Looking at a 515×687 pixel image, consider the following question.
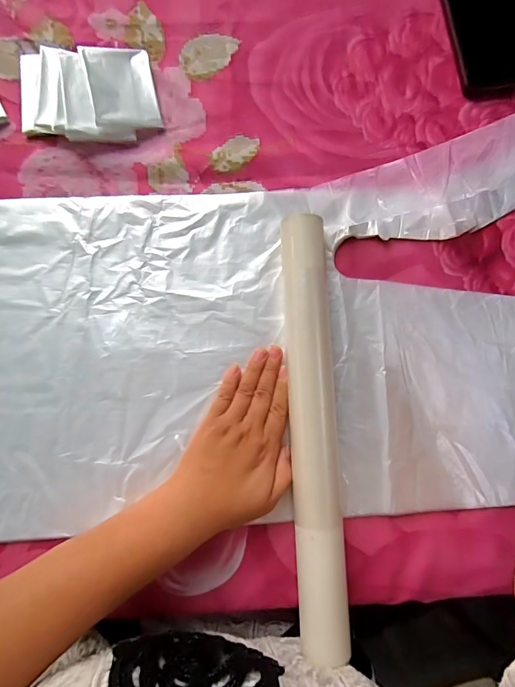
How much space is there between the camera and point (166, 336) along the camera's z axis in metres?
0.346

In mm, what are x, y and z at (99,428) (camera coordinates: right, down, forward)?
(-139, 75, 332)

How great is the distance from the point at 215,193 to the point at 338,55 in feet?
0.643

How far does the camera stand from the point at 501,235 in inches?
14.68

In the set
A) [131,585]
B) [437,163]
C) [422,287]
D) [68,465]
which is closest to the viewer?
[131,585]

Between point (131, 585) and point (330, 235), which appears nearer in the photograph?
point (131, 585)

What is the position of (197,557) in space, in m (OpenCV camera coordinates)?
(-0.051, 0.183, 0.323)

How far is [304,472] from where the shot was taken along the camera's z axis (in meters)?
0.309

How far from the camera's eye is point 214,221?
36.2 cm

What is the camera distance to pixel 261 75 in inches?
15.13

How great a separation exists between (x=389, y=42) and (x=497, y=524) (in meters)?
0.484

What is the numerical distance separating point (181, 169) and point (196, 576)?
1.221 ft

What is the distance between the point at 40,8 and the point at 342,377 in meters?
0.476

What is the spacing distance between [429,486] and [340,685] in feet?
0.535

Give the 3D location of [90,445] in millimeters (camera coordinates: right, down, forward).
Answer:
(-147, 90, 331)

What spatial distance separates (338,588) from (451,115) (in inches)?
17.98

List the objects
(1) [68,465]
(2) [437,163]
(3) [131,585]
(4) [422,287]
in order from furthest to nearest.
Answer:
1. (4) [422,287]
2. (1) [68,465]
3. (2) [437,163]
4. (3) [131,585]

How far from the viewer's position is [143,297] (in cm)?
35.2

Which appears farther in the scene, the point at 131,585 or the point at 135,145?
the point at 135,145

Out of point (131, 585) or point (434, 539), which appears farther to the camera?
point (434, 539)

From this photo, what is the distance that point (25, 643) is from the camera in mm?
234

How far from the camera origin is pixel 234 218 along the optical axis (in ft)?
1.194

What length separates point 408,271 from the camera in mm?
365
